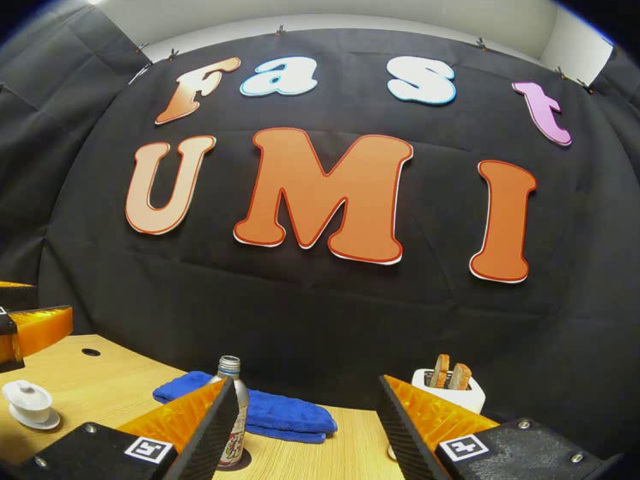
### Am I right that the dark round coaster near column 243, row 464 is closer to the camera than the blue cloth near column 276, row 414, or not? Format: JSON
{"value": true}

